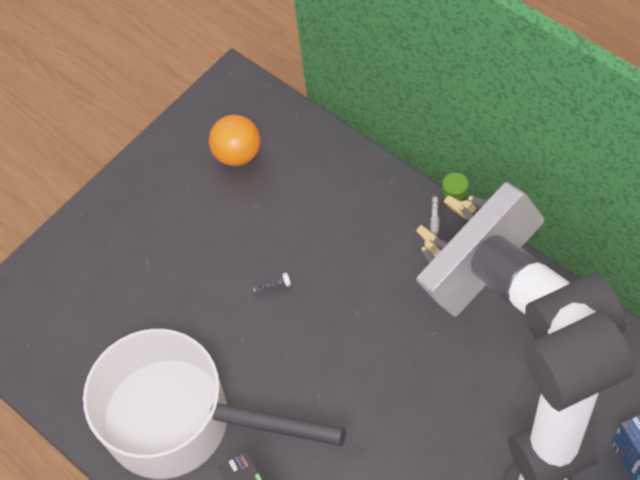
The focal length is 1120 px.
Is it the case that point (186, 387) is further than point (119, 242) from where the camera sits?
No

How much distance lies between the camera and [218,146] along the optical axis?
63.50 inches

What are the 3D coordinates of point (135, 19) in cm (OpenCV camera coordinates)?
(-47.5, -56.8, 288.4)

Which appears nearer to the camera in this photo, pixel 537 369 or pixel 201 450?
pixel 537 369

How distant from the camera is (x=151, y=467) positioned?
1393mm

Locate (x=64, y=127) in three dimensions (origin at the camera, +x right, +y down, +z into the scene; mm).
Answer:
(-624, -275, 2735)

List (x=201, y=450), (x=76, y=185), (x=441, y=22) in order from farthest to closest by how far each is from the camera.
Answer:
(x=76, y=185) > (x=441, y=22) > (x=201, y=450)

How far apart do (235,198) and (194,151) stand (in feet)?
0.351

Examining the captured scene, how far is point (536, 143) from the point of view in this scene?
1666 mm

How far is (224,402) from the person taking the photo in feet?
4.744

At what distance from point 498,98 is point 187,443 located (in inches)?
27.00

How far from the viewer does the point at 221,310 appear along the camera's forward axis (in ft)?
5.077

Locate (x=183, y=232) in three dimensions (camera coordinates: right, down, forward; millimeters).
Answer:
(-197, -11, 1612)

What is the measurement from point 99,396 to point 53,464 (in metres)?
0.948

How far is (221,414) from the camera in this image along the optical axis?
1.373 meters

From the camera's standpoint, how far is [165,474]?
1.423 m

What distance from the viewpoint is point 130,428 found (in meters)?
1.470

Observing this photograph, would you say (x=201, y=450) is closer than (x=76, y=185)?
Yes

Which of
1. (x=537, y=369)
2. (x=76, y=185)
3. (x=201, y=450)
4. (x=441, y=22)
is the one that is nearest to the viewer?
(x=537, y=369)

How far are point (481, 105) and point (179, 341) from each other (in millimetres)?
595

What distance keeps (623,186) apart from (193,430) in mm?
691

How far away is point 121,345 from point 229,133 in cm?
35.7

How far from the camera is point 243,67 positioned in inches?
68.81
